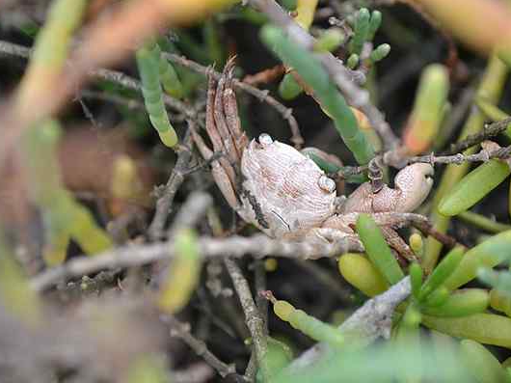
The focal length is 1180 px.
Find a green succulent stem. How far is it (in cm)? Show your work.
Position in the image: (320, 90)
Opposite edges: (270, 25), (372, 156)
Size in the image = sqrt((372 - 270)**2 + (156 - 25)**2) = 166 px
Actual size ~ 2.9 cm
Distance = focal length * actual size / size in the image = 1180 * 2.9 / 166 = 20.6 cm
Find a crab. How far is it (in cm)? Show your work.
Position in the image: (297, 182)
Opposite edges: (193, 136), (411, 252)
Size in the image = sqrt((411 - 193)**2 + (252 - 136)**2) = 247 px
Actual size ~ 5.2 cm
Distance = focal length * actual size / size in the image = 1180 * 5.2 / 247 = 24.8 cm
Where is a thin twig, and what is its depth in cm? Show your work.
Position in the image: (207, 251)
Opposite edges: (31, 283), (355, 242)
Size in the image = sqrt((355 - 31)**2 + (283 - 242)**2) = 327 px
Actual size ~ 5.5 cm
Distance = focal length * actual size / size in the image = 1180 * 5.5 / 327 = 19.8 cm
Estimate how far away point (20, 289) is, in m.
0.196
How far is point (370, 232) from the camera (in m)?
0.228
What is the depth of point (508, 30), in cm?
18.1
